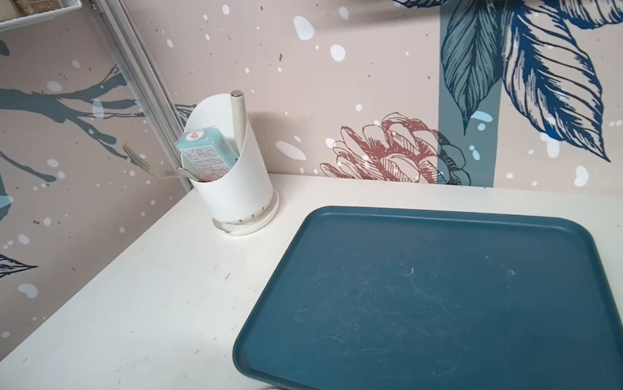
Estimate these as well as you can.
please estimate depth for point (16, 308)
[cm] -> 53.6 centimeters
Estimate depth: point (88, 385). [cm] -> 38.7 centimeters
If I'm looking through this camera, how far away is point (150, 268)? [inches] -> 21.0 inches
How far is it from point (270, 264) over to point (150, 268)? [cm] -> 20.7 centimeters
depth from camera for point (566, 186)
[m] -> 0.437 meters
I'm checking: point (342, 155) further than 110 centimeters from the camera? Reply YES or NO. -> NO
